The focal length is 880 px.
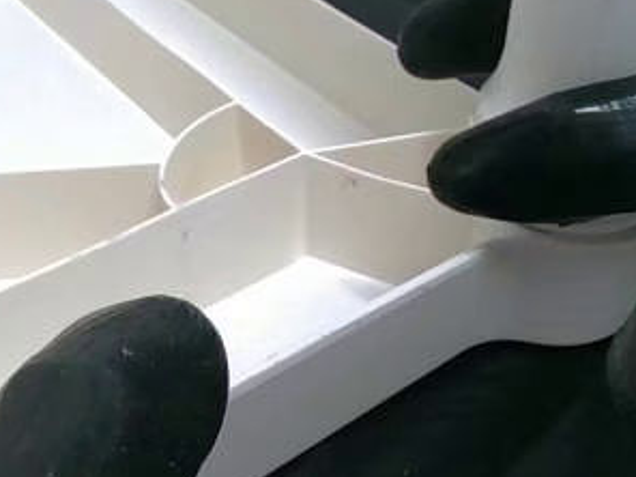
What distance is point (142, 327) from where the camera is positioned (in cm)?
8.8

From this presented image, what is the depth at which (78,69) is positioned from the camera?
0.278 m

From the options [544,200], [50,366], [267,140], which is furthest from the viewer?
[267,140]

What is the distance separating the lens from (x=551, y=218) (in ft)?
0.541

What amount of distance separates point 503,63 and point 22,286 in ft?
0.340

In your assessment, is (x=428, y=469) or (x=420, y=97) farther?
(x=420, y=97)

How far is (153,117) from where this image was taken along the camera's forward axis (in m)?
0.254

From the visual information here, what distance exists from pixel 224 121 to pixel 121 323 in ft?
0.424

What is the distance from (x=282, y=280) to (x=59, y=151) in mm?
81

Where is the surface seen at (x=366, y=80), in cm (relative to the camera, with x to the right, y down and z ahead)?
(1.4, -4.5, 24.8)

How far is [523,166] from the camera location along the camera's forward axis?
15.7 centimetres

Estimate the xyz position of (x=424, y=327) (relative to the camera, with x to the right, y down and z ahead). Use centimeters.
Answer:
(2.2, 1.8, 17.7)

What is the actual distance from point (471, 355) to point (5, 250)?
4.35 inches

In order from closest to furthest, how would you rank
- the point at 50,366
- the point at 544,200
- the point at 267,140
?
the point at 50,366, the point at 544,200, the point at 267,140

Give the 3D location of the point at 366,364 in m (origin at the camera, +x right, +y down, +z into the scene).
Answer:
(0.010, 0.025, 0.170)

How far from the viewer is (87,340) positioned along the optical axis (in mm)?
83

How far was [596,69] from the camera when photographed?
0.158 m

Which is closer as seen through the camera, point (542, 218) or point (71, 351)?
point (71, 351)

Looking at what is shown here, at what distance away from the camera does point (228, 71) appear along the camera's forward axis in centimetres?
28.2

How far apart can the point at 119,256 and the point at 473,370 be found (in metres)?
0.083

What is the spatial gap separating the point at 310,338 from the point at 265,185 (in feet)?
0.167

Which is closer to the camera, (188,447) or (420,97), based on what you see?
(188,447)

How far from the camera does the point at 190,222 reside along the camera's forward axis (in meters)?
0.185
